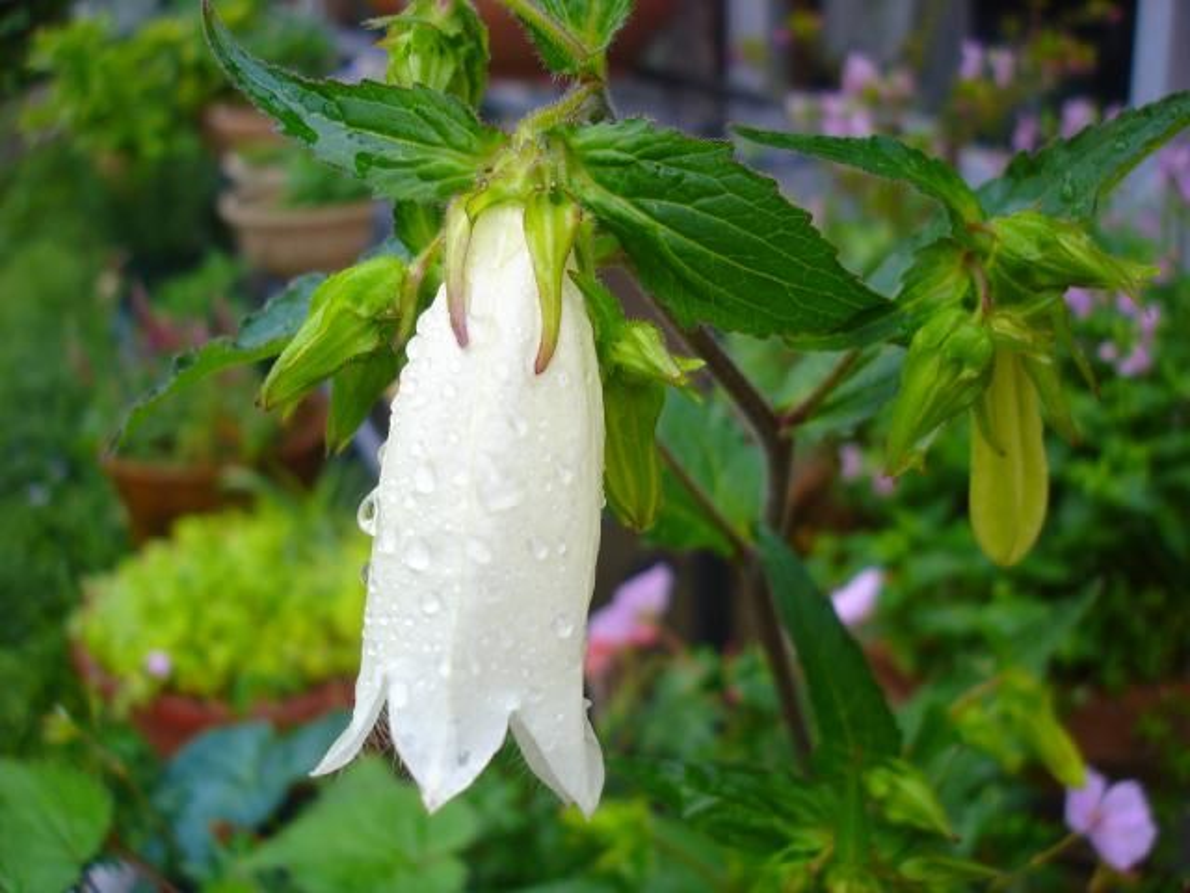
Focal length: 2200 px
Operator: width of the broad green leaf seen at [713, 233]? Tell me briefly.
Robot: Roughly 0.016 meters.
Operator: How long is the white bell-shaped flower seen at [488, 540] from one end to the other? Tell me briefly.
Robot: Around 0.053 meters, longest side.
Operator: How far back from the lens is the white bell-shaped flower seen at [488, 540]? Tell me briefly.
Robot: Close to 0.198 meters.
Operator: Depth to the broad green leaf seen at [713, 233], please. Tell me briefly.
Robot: Estimated at 0.218 meters.
